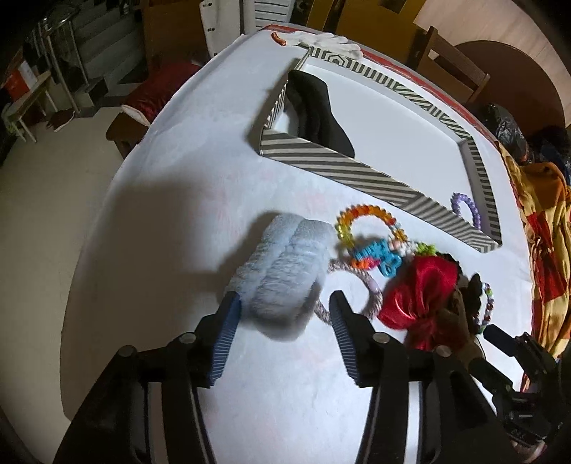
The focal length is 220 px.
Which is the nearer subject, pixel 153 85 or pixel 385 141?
pixel 385 141

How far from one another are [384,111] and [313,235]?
0.250 metres

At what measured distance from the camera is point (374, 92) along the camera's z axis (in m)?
0.269

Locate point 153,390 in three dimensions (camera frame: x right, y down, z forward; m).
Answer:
(-0.100, 0.114, 0.113)

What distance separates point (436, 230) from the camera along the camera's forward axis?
0.679ft

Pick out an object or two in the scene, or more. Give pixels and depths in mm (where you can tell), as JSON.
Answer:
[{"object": "white glove", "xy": [321, 39]}, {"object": "fluffy pale-blue scrunchie", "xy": [281, 271], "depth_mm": 126}, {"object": "patterned cloth", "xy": [542, 232]}]

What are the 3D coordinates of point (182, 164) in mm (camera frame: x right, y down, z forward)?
(-93, -67, 172)

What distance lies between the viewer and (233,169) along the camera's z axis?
17.9cm

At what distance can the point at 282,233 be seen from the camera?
137 mm

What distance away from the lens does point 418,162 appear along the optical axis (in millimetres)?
235

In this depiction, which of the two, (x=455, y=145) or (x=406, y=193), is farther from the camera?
(x=455, y=145)

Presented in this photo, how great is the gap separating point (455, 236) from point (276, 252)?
8.99 inches

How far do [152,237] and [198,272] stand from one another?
0.159 feet

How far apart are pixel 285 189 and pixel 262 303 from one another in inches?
4.01

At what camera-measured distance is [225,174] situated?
0.176m

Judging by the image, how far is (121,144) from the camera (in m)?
0.590

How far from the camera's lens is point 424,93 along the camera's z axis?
342 millimetres

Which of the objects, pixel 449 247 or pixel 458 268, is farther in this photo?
pixel 449 247
